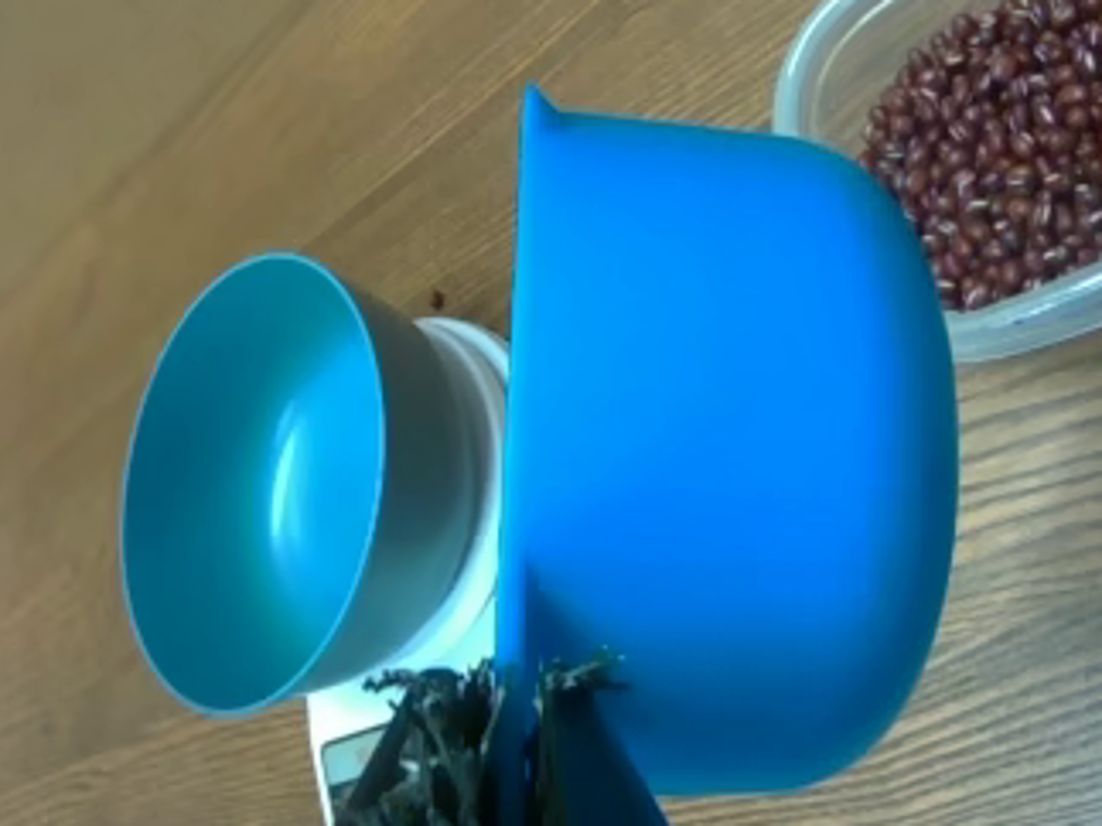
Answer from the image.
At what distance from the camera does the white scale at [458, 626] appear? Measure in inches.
15.9 in.
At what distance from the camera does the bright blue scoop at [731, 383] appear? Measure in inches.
4.0 in.
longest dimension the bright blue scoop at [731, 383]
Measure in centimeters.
6.7 cm.
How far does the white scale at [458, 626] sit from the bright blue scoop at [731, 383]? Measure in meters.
0.323 m.
